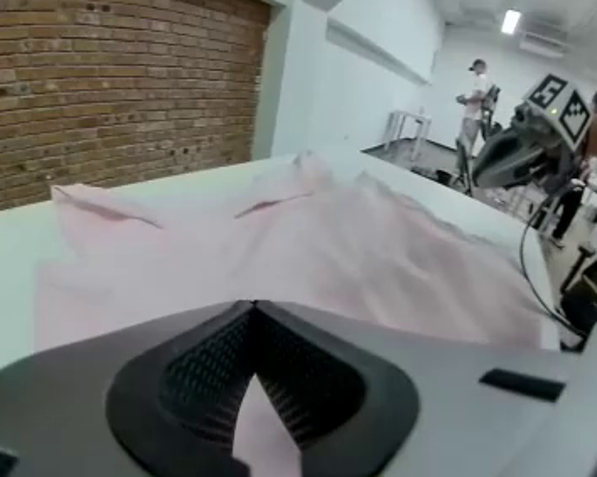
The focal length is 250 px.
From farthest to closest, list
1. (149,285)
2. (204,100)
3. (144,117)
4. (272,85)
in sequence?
1. (272,85)
2. (204,100)
3. (144,117)
4. (149,285)

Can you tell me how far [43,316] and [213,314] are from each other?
0.605 ft

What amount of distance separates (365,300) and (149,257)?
213 millimetres

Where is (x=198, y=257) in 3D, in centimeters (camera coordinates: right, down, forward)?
(-10.0, 2.1, 24.7)

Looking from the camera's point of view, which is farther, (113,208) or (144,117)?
(144,117)

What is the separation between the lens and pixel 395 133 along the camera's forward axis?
4592 millimetres

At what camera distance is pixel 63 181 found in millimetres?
876

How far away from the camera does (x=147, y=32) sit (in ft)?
2.637

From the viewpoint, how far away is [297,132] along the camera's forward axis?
1.835m

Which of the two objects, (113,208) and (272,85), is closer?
(113,208)

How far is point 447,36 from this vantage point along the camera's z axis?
4335 millimetres

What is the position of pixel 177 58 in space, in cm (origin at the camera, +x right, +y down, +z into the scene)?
(-60.8, -92.8, 100.3)

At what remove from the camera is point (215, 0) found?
0.950 metres

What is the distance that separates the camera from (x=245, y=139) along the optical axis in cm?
171.4

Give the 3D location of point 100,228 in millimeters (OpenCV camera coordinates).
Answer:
(-220, -2, 235)

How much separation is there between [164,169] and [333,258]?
1376mm

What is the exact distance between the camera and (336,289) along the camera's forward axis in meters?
0.256

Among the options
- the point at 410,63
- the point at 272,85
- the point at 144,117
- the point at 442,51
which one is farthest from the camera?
the point at 442,51

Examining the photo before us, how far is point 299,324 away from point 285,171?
417 mm

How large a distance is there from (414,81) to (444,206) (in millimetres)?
5224

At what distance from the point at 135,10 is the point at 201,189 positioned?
1135mm

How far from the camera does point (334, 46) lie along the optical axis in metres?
1.972

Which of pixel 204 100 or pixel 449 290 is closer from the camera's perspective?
pixel 449 290
